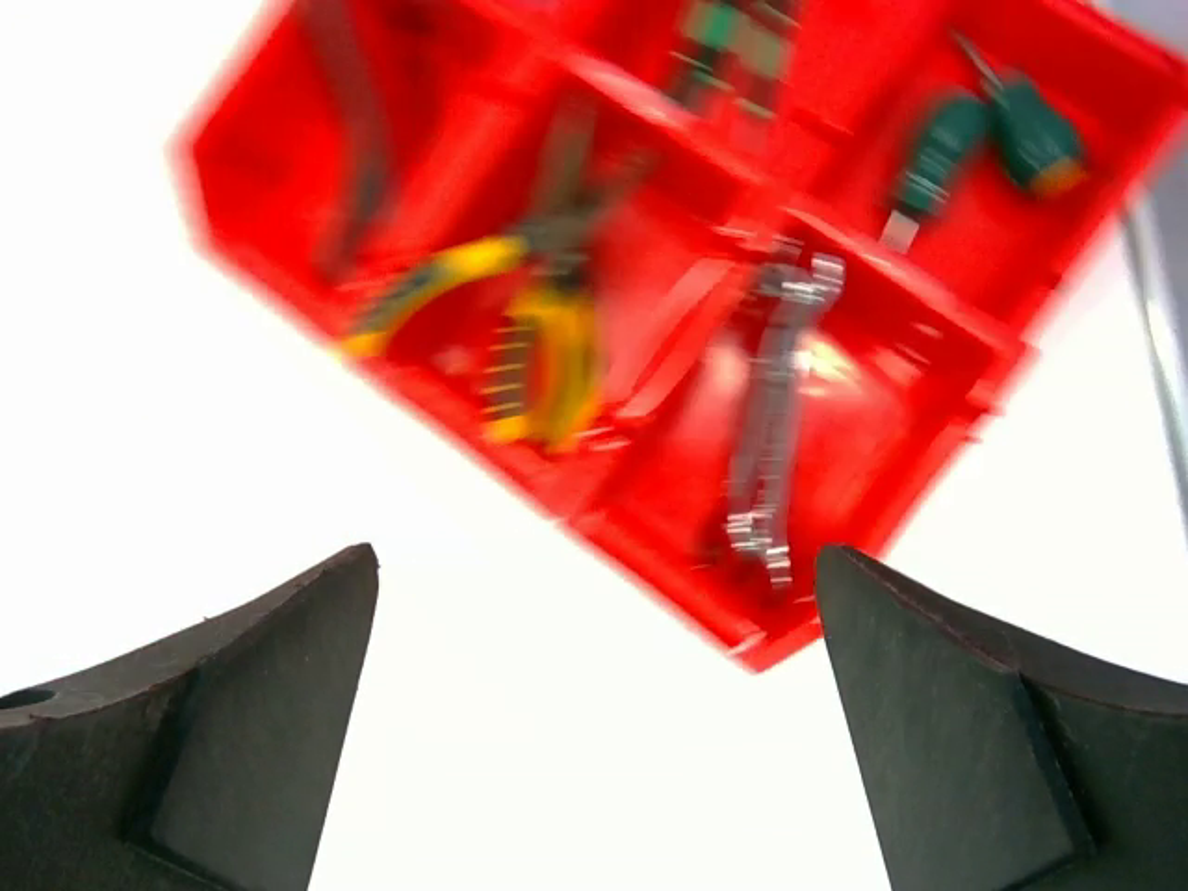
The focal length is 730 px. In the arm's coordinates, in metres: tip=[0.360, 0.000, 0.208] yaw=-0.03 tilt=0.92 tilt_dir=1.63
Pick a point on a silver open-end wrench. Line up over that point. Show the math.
Silver open-end wrench: pixel (761, 463)
Going straight down, the gripper lands at: (643, 528)
Offset right in the picture ≈ 0.057 m
Offset up in the picture ≈ 0.031 m
Picture right, in the arm's axes = (cos(yaw), sin(yaw)) = (cos(-0.03), sin(-0.03)) = (1.000, -0.030)
Picture up, in the arm's axes = (-sin(yaw), cos(yaw)) = (0.030, 1.000)
Move = offset right * picture right + offset up * picture up = 0.057 * (1.000, -0.030) + 0.031 * (0.030, 1.000) = (0.058, 0.029) m
Target = tip + move = (0.360, 0.000) + (0.058, 0.029) = (0.418, 0.029) m
Length of the move = sqrt(0.058^2 + 0.029^2) = 0.065 m
Lined up before the move (within 0.02 m)? 0.065 >= 0.02, so no
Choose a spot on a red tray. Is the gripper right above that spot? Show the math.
Red tray: pixel (917, 351)
Going straight down, the gripper lands at: (643, 528)
Offset right in the picture ≈ 0.128 m
Offset up in the picture ≈ 0.080 m
Picture right, in the arm's axes = (cos(yaw), sin(yaw)) = (cos(-0.03), sin(-0.03)) = (1.000, -0.030)
Picture up, in the arm's axes = (-sin(yaw), cos(yaw)) = (0.030, 1.000)
Move = offset right * picture right + offset up * picture up = 0.128 * (1.000, -0.030) + 0.080 * (0.030, 1.000) = (0.130, 0.076) m
Target = tip + move = (0.360, 0.000) + (0.130, 0.076) = (0.490, 0.076) m
Length of the move = sqrt(0.130^2 + 0.076^2) = 0.151 m
Lined up (within 0.02 m)? 0.151 >= 0.02, so no
